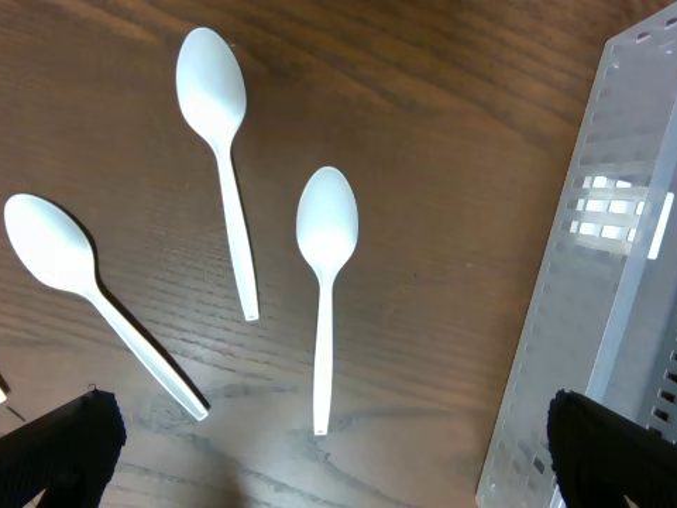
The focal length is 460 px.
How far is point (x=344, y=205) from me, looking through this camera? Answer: Maybe 27.6cm.
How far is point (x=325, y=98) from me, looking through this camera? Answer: Maybe 26.8cm.
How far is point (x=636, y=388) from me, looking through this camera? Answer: Maybe 32.3cm.
